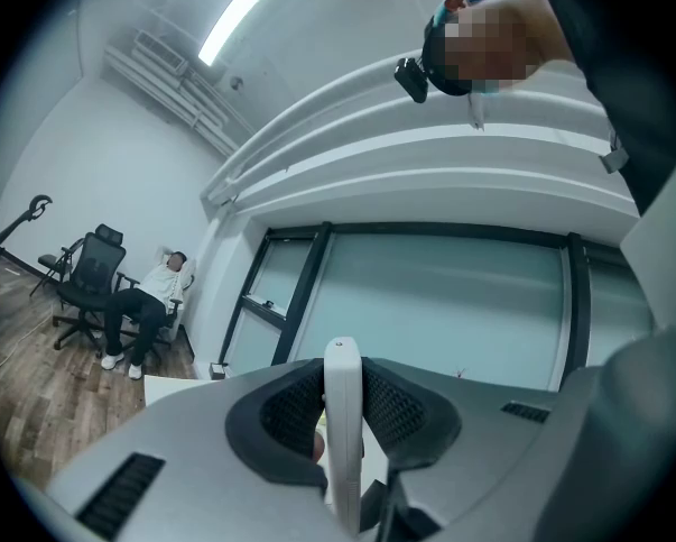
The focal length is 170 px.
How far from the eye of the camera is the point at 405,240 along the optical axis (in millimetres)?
1058

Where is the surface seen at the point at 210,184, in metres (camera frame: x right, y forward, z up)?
(-1.571, 1.661, 1.066)

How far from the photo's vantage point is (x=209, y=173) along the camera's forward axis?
2037mm

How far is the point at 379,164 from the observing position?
0.919 m

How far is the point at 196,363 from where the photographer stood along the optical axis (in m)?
1.413

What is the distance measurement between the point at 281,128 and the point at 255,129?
1963 mm

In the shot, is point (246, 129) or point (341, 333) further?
point (246, 129)

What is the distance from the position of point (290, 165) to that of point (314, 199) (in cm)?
32.1

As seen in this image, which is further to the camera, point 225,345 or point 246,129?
point 246,129

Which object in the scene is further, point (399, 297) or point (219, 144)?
point (219, 144)

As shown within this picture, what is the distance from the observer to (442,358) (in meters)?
0.715

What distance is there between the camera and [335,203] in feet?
3.625

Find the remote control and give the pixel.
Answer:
(343,370)

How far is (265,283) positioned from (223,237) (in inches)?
42.88

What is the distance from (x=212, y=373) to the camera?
4.328 feet

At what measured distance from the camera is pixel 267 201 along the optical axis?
67.74 inches

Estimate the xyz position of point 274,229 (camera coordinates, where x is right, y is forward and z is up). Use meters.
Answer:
(-0.763, 1.919, 0.497)

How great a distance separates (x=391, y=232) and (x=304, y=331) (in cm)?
97.2
